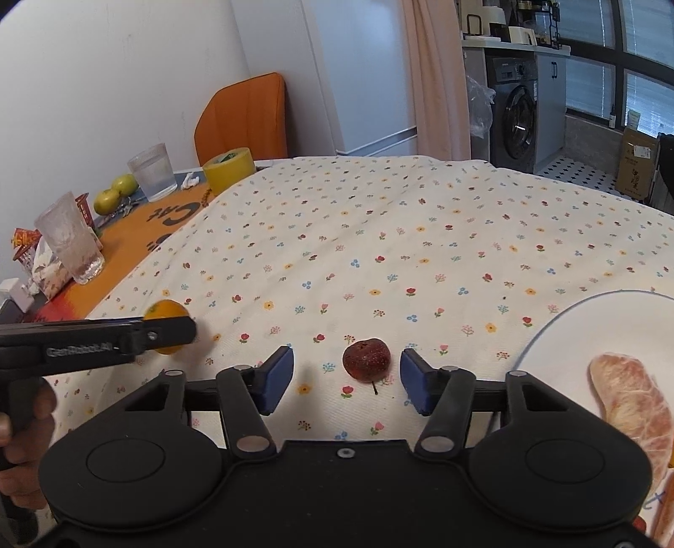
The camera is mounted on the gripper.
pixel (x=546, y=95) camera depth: 1475 millimetres.
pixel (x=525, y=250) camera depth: 230 millimetres.
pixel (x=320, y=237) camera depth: 297 millimetres.
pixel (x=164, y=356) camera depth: 213 millimetres.
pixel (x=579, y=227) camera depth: 241 millimetres.
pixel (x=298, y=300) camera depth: 236 millimetres.
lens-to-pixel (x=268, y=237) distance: 315 millimetres.
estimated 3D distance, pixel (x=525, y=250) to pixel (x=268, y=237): 245 millimetres.
